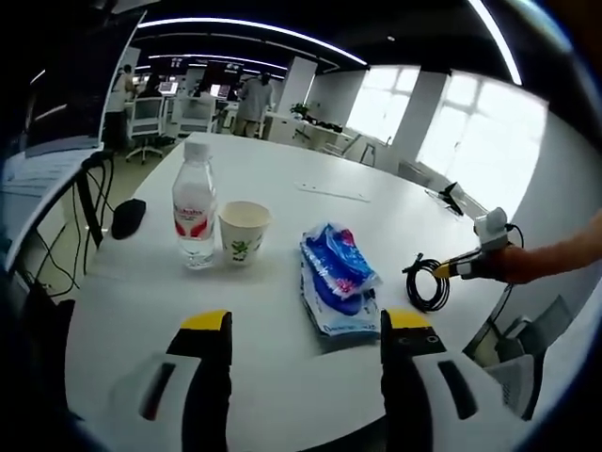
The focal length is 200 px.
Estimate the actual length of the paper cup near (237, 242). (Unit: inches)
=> 3.8 inches.
